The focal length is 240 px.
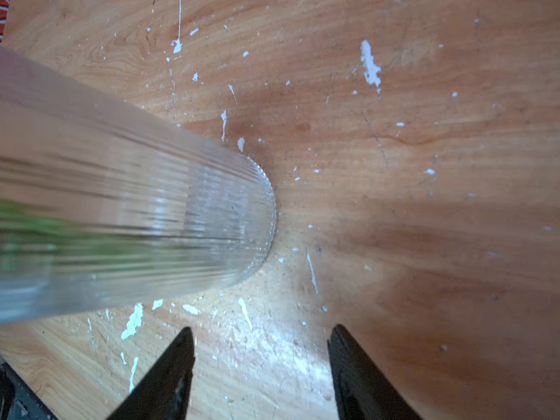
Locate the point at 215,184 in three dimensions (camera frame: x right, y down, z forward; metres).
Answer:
(-0.030, -0.011, 0.106)

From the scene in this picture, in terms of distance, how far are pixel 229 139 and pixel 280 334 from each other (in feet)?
0.42

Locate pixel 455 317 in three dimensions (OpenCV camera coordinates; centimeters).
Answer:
(7.5, 4.3, 10.9)

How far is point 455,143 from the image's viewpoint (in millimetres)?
115

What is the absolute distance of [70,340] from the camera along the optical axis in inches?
8.96

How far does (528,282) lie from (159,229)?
0.473ft

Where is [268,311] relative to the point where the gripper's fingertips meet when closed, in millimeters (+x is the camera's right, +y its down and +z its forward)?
(1, 10, 49)

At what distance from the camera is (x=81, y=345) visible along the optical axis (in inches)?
8.65

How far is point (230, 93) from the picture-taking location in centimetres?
17.5

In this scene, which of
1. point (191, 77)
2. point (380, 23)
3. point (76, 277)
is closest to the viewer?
point (76, 277)

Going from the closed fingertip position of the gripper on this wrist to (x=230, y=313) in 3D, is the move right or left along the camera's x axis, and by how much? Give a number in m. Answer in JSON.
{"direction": "left", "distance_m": 0.025}

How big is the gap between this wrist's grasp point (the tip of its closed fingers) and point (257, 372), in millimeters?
65

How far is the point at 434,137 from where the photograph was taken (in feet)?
0.39

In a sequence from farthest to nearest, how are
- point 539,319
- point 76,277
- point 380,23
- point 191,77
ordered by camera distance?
1. point 191,77
2. point 380,23
3. point 539,319
4. point 76,277

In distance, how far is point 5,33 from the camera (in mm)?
445

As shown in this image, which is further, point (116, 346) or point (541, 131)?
point (116, 346)

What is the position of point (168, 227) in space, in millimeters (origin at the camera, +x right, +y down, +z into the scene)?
(-42, 6, 85)

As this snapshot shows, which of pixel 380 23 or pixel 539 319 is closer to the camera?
pixel 539 319

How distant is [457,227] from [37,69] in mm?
161

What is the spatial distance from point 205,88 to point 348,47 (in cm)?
11.2

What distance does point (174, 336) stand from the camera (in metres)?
0.17

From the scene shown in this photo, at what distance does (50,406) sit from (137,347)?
0.489 feet

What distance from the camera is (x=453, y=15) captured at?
0.12m

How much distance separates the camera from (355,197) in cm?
13.1

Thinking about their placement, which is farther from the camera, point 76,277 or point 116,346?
point 116,346

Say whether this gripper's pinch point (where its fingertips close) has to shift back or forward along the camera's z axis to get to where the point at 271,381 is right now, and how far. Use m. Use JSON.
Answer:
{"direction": "forward", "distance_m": 0.044}

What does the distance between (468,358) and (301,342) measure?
74 mm
